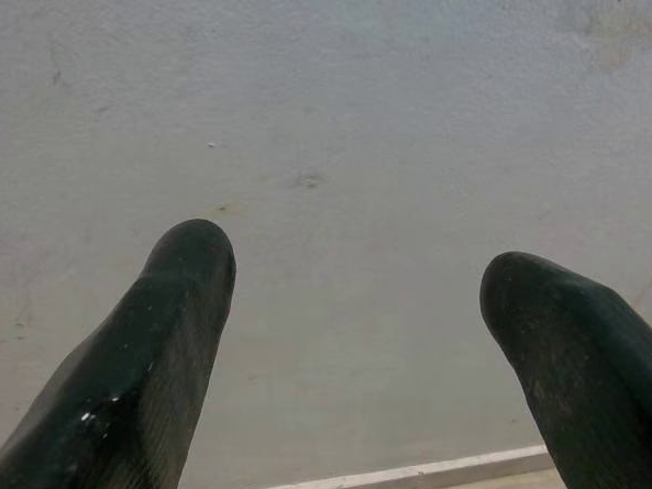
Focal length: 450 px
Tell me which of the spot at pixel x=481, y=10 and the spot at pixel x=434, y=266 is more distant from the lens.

The spot at pixel x=434, y=266

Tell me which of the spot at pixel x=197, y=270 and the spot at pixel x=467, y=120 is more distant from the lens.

The spot at pixel x=467, y=120

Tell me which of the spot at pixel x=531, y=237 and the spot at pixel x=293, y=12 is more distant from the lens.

The spot at pixel x=531, y=237

